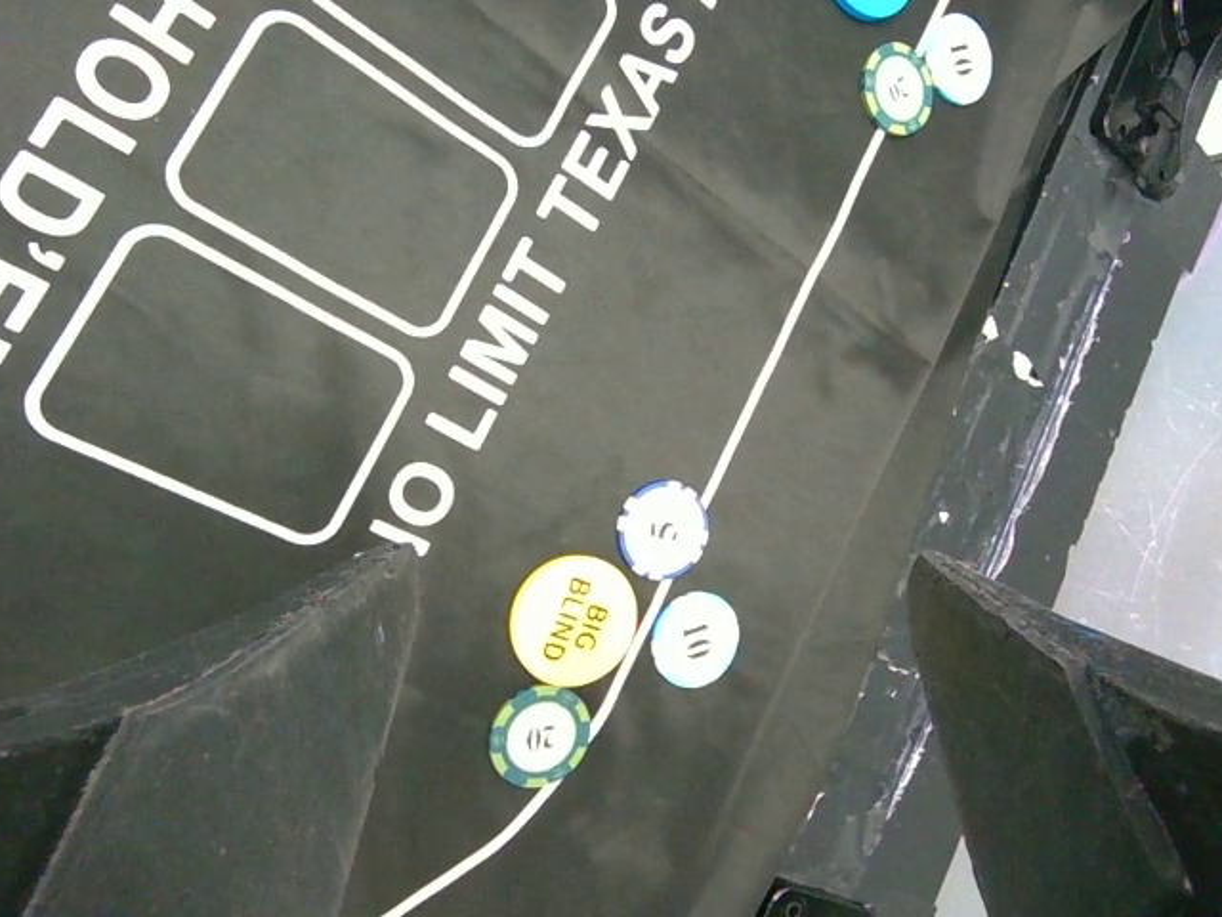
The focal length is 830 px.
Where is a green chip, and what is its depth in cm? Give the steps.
Pixel: (543, 721)
Edges: (540, 686), (540, 788)
Size in the image = 788 - 686 = 102 px
Actual size ~ 4.0 cm
Depth = focal length * actual size / size in the image = 830 * 4.0 / 102 = 32.5 cm
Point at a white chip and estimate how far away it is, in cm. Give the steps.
Pixel: (661, 526)
Edges: (641, 488), (683, 572)
Size in the image = sqrt((683 - 641)**2 + (572 - 488)**2) = 94 px
Actual size ~ 3.9 cm
Depth = focal length * actual size / size in the image = 830 * 3.9 / 94 = 34.4 cm
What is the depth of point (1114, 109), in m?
0.43
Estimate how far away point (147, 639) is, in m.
0.25
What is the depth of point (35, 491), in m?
0.24
